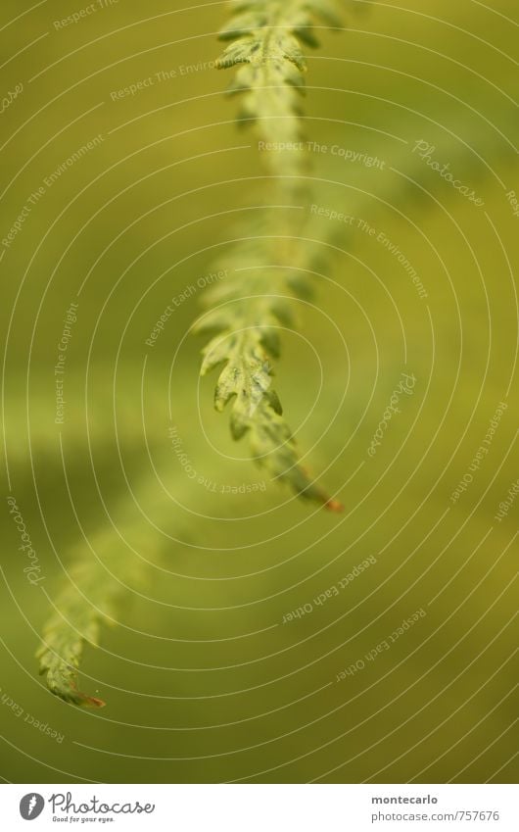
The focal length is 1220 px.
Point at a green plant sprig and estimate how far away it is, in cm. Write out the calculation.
Location: (258, 346)
Edges: (258, 222), (275, 478)
Size in pixels = √((275 − 258)² + (478 − 222)²) = 257 px
True size ≈ 3.0 cm
Depth = focal length × true size / size in pixels = 1220 × 3.0 / 257 = 14.2 cm
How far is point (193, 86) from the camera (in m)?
0.182
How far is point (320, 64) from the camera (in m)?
0.180
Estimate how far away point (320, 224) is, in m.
0.157
